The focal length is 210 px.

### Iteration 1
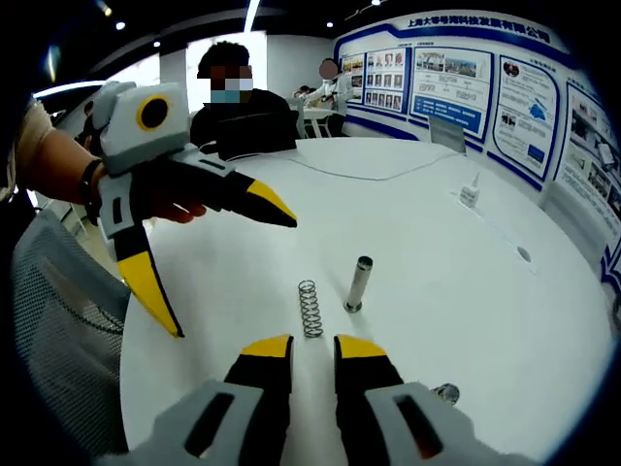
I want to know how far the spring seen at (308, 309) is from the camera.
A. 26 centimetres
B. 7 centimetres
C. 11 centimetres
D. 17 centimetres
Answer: D. 17 centimetres
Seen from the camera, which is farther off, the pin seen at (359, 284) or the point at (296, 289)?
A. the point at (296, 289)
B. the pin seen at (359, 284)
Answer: A. the point at (296, 289)
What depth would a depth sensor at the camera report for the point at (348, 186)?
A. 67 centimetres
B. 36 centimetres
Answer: B. 36 centimetres
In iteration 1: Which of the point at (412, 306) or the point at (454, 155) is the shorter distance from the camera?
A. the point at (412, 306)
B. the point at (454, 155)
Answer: A. the point at (412, 306)

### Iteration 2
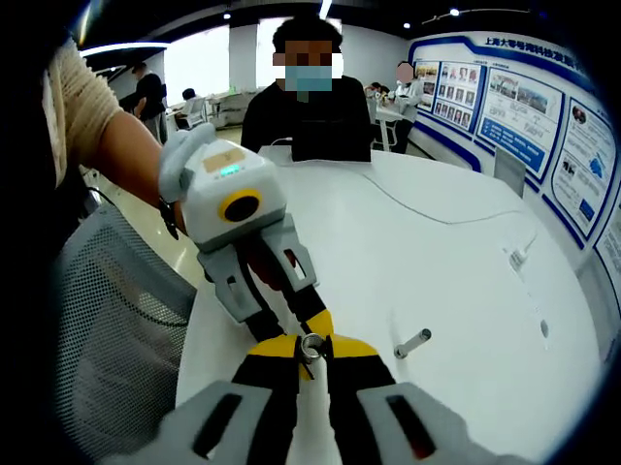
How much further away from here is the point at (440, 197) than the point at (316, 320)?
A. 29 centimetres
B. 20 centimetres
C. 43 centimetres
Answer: A. 29 centimetres
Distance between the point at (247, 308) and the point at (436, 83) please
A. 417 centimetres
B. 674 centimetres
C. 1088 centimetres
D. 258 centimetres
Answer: A. 417 centimetres
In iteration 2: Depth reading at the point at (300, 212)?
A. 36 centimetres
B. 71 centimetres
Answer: A. 36 centimetres
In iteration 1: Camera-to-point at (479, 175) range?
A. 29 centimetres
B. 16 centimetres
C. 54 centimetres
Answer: C. 54 centimetres
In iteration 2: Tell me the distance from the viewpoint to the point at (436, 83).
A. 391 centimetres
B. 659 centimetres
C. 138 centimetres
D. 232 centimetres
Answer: D. 232 centimetres
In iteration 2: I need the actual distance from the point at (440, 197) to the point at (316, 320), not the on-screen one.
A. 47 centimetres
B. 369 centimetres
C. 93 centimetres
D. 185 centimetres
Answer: A. 47 centimetres
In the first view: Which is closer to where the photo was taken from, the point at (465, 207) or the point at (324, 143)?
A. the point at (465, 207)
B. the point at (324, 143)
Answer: A. the point at (465, 207)
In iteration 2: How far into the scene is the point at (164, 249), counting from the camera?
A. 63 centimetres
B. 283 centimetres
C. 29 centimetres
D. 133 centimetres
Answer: D. 133 centimetres
